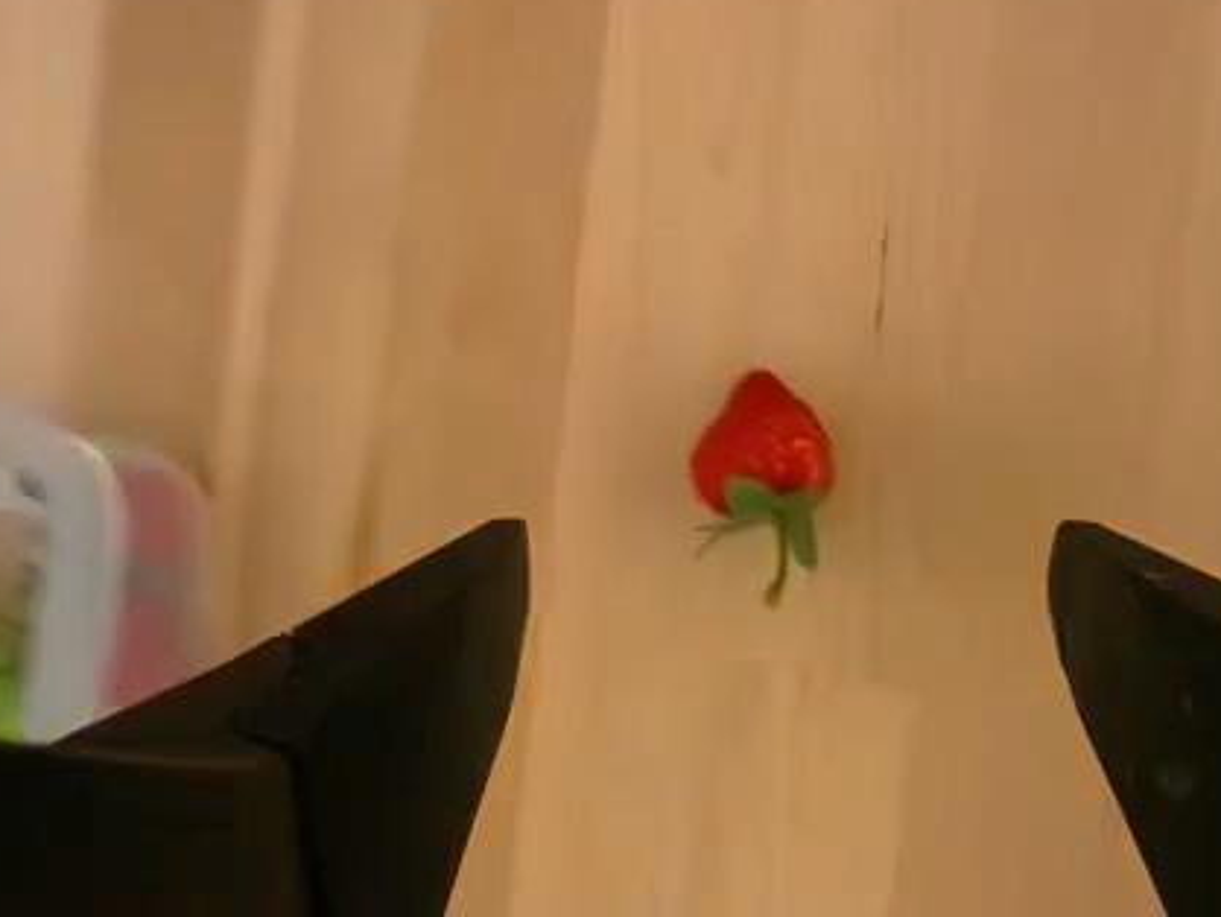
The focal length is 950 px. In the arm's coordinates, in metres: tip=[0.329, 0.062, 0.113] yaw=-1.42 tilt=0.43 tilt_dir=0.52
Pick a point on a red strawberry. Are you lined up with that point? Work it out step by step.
Red strawberry: at (760, 451)
Spot straight below the gripper: (835, 504)
Gap right in the image ≈ -0.016 m
Gap up in the image ≈ 0.013 m
Image right, in the arm's axes = (cos(yaw), sin(yaw)) = (cos(-1.42), sin(-1.42)) = (0.150, -0.989)
Image up, in the arm's axes = (-sin(yaw), cos(yaw)) = (0.989, 0.150)
Move = gap right × image right + gap up × image up = -0.016 × (0.150, -0.989) + 0.013 × (0.989, 0.150) = (0.010, 0.018) m
Target = tip + move = (0.329, 0.062) + (0.010, 0.018) = (0.339, 0.080) m
Distance to move = √(0.010² + 0.018²) = 0.021 m
Lined up (within 0.02 m)? 0.021 ≥ 0.02, so no
